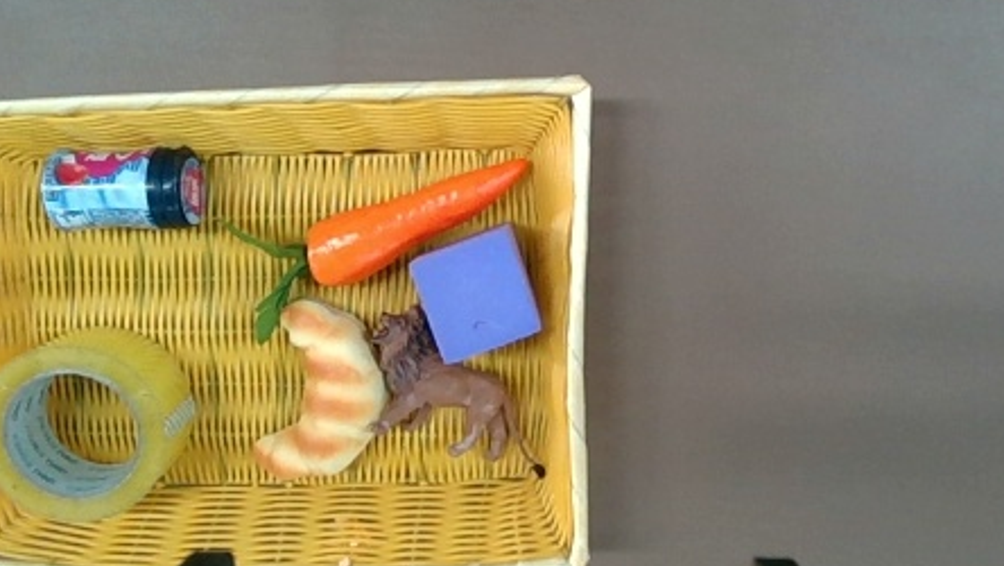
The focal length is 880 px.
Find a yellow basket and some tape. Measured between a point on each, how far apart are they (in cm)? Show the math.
Yellow basket: at (414, 515), depth ≈ 55.7 cm
Tape: at (44, 476), depth ≈ 53.2 cm
Gap across the image ≈ 22.6 cm
Depth gap = 55.7 - 53.2 = 2.5 cm
Total distance = √(gap across the image² + depth gap²) = √(22.6² + 2.5²) = 22.7 cm
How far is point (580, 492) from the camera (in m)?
0.494
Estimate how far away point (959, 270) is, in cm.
55.5
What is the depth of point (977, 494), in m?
0.575
